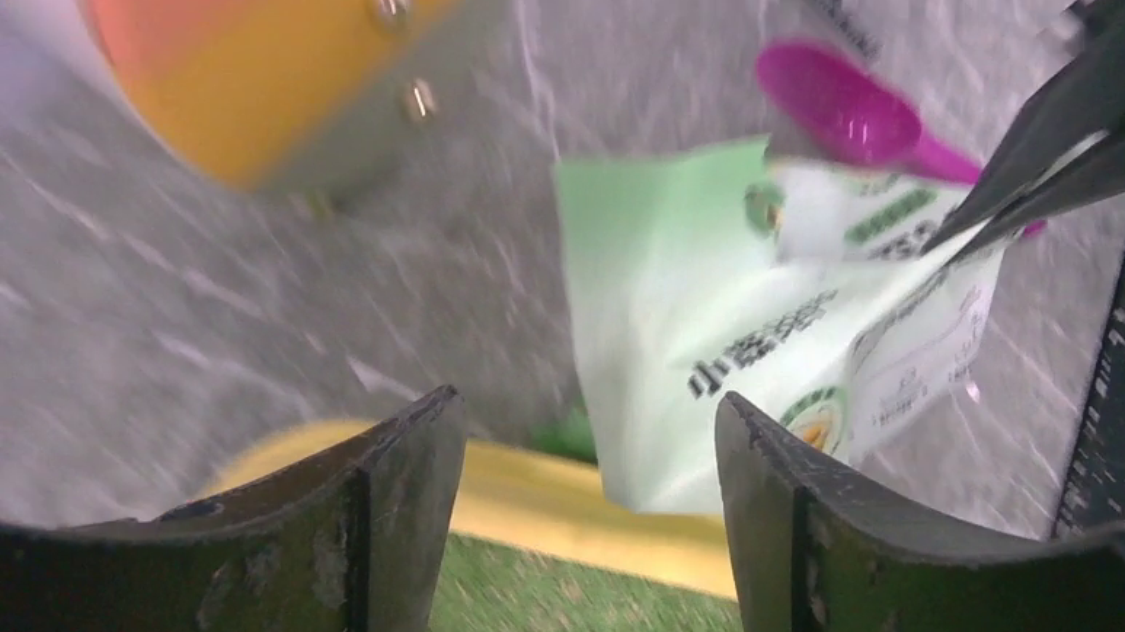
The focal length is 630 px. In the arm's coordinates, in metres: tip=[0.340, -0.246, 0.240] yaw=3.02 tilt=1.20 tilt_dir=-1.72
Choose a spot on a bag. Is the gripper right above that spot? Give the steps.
Bag: at (756, 287)
Spot straight below the gripper: (574, 464)
Error right in the image ≈ 0.065 m
Error up in the image ≈ 0.059 m
Image right, in the arm's axes = (cos(yaw), sin(yaw)) = (cos(3.02), sin(3.02)) = (-0.993, 0.121)
Image up, in the arm's axes = (-sin(yaw), cos(yaw)) = (-0.121, -0.993)
Move = error right · image right + error up · image up = 0.065 · (-0.993, 0.121) + 0.059 · (-0.121, -0.993) = (-0.072, -0.051) m
New position = tip + move = (0.340, -0.246) + (-0.072, -0.051) = (0.268, -0.297) m
Distance to move = √((-0.072)² + (-0.051)²) = 0.088 m
Lined up (within 0.02 m)? 0.088 ≥ 0.02, so no
